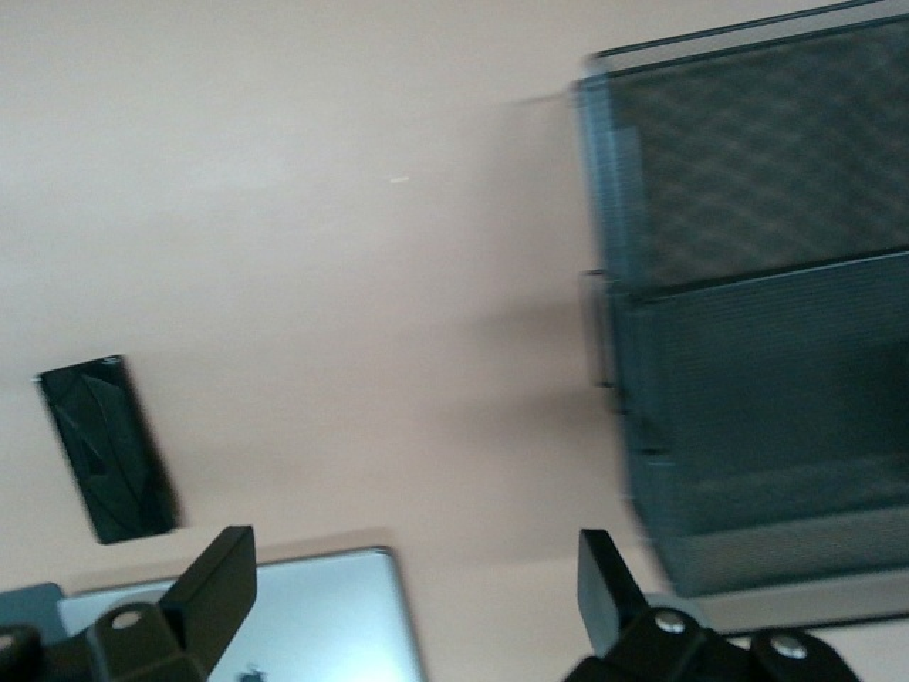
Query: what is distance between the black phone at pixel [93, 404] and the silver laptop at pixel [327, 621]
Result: 0.272 m
